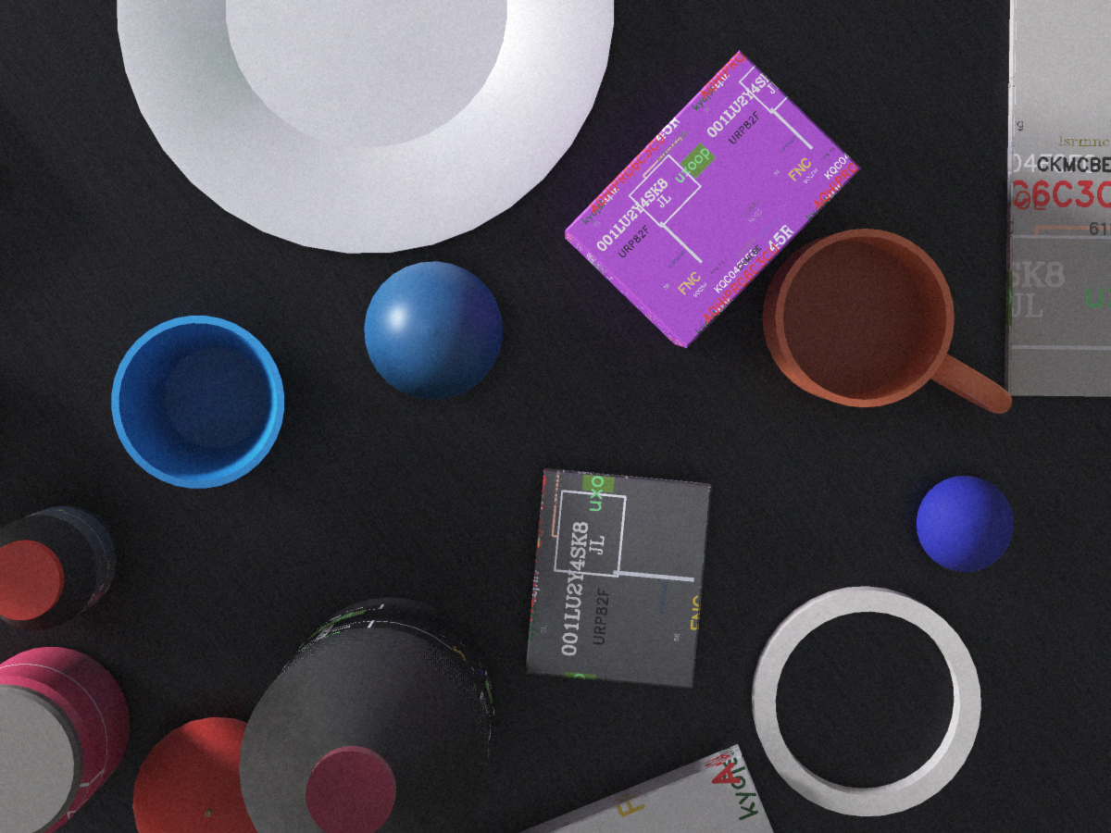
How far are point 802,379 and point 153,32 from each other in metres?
0.311

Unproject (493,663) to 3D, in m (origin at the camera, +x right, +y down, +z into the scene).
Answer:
(-0.026, 0.103, 1.615)

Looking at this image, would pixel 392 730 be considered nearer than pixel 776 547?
Yes

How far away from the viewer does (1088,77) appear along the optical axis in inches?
62.76

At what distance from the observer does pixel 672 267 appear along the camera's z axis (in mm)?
1454

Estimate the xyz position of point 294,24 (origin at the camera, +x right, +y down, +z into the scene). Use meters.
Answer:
(-0.108, -0.163, 1.604)

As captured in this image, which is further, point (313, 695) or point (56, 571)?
point (56, 571)

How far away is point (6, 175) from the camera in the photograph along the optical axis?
1610mm

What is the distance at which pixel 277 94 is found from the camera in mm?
1605

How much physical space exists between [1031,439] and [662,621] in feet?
0.570

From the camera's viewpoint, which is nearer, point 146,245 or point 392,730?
point 392,730

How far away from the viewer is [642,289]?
1.454 m

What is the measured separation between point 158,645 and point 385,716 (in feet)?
0.951

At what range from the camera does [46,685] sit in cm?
148.2

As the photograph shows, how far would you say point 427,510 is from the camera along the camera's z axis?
5.294 feet

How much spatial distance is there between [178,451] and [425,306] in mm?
120

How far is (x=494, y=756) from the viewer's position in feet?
5.303
